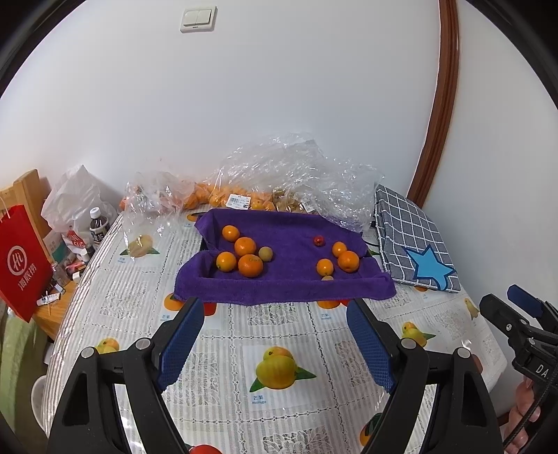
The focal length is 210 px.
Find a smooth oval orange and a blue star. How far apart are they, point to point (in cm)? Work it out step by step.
Smooth oval orange: pixel (250, 265), depth ~ 35.1 cm
Blue star: pixel (429, 267), depth ~ 42.7 cm
Gap in the image plane ~ 41.8 cm
Depth gap = 42.7 - 35.1 = 7.6 cm
Total distance = sqrt(gap in the image plane**2 + depth gap**2) = sqrt(41.8**2 + 7.6**2) = 42.5 cm
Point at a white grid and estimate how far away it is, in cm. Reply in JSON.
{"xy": [401, 224], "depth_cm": 51.9}
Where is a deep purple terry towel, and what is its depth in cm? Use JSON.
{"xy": [297, 286], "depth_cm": 32.8}
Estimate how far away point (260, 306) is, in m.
0.328
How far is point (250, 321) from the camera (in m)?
0.303
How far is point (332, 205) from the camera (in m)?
0.520
